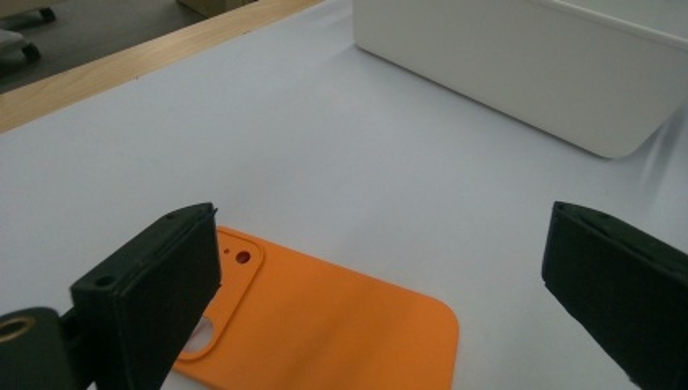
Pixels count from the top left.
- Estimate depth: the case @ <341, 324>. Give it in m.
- 0.17 m.
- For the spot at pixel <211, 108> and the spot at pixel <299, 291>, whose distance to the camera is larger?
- The spot at pixel <211, 108>.
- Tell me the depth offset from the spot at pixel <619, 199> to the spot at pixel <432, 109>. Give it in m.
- 0.06 m.
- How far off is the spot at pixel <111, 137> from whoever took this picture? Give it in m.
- 0.27 m.
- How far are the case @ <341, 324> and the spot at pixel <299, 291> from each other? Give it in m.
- 0.03 m.
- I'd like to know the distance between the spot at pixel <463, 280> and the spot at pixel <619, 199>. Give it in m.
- 0.14 m.
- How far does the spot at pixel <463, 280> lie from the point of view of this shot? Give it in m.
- 0.20 m.
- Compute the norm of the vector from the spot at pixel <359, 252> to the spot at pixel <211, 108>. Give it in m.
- 0.18 m.
